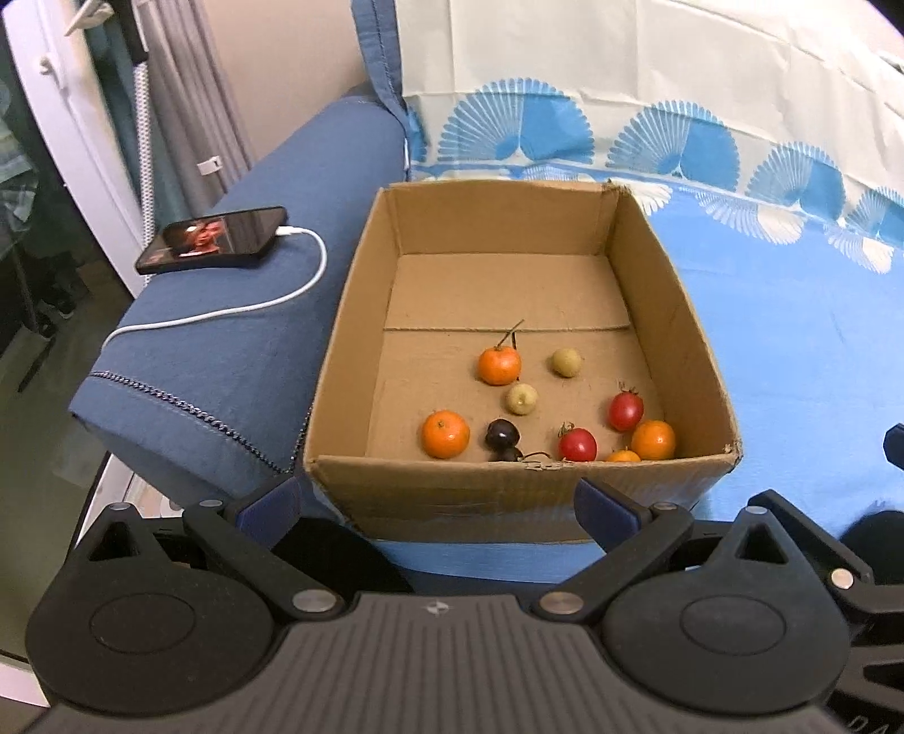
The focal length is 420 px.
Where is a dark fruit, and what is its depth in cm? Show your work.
Location: (503, 434)
Endpoints: (484, 440), (517, 428)
Size in pixels = sqrt((517 - 484)^2 + (440 - 428)^2) = 35 px
Actual size: about 2.8 cm
Depth = focal length * actual size / size in pixels = 420 * 2.8 / 35 = 33.6 cm
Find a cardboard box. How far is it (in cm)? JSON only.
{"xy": [453, 261], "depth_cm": 50.3}
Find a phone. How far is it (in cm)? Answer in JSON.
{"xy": [233, 238], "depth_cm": 33.6}
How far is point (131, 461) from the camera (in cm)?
27.7
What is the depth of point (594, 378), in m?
0.386
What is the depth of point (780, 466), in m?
0.324
